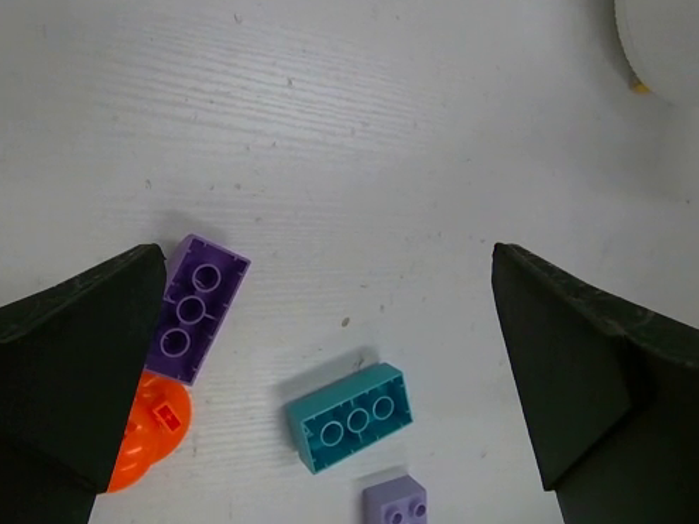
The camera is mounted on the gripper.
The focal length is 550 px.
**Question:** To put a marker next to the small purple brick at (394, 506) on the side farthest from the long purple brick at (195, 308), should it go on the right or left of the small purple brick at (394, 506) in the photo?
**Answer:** right

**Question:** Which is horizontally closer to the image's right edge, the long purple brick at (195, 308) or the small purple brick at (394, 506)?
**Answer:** the small purple brick

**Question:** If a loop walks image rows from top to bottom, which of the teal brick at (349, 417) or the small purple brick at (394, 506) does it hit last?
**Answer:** the small purple brick

